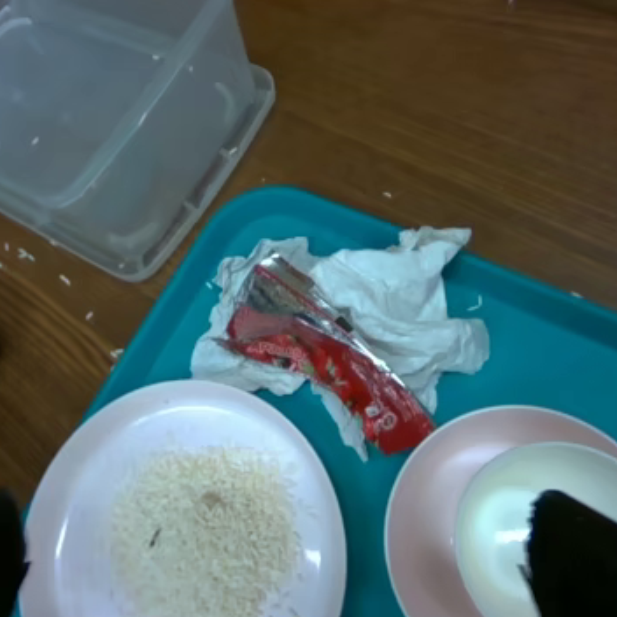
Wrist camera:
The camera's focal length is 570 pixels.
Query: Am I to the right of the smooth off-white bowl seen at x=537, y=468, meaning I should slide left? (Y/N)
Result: N.
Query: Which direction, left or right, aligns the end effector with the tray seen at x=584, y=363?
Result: Right.
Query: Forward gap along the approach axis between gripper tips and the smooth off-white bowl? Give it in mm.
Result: 126mm.
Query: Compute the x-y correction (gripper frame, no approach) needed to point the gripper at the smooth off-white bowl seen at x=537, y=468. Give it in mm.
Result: Right by 115mm; down by 95mm.
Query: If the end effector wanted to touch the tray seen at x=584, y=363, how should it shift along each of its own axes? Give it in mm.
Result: Right by 165mm; down by 80mm; forward by 193mm.
